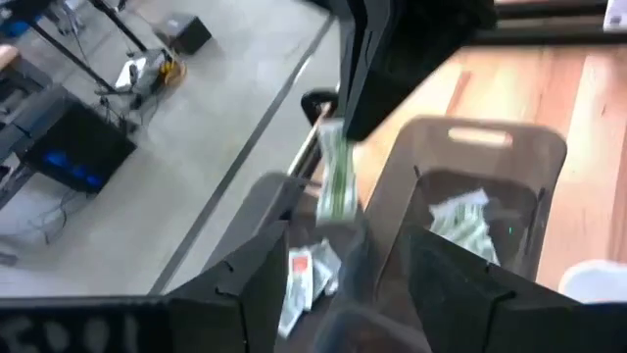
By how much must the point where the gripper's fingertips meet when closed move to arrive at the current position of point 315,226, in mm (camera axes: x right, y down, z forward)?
(-10, 40, 285)

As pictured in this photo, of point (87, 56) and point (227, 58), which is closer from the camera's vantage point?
point (227, 58)

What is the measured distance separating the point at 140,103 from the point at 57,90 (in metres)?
0.709

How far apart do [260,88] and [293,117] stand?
1.607ft

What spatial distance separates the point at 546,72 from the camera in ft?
1.269

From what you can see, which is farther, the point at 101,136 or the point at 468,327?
the point at 101,136

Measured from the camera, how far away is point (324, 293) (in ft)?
1.115

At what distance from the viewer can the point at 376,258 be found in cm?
33.8

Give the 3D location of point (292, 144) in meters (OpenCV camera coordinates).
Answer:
(-0.136, -0.200, 1.825)

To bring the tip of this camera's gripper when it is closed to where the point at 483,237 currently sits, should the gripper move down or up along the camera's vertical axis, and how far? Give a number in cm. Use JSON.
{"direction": "down", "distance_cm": 3.7}

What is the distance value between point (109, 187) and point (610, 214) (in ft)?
9.033

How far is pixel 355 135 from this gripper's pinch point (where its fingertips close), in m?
0.062

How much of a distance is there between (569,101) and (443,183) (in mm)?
171

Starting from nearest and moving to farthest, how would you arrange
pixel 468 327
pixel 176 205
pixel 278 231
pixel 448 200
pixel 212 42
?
pixel 468 327, pixel 278 231, pixel 448 200, pixel 176 205, pixel 212 42

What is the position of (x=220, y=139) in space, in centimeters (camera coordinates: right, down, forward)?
(-63.8, -26.6, 212.5)

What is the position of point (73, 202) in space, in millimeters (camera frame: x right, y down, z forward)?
(-1869, 177, 2423)

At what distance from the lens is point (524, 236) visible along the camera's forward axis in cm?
29.9

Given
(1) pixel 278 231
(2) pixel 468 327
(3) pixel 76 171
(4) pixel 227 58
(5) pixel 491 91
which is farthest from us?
(4) pixel 227 58

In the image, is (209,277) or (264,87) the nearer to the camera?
(209,277)

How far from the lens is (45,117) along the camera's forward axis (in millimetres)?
2090

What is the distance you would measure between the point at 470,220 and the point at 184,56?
334.4 cm

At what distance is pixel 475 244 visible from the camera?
0.989ft

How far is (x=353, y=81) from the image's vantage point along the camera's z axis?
0.151 m

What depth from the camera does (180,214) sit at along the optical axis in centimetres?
189.2

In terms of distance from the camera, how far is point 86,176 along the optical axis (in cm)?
225.4

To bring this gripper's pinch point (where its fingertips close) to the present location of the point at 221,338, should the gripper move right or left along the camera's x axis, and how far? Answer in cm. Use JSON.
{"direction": "left", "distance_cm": 2.6}

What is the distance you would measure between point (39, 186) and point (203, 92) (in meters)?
1.624
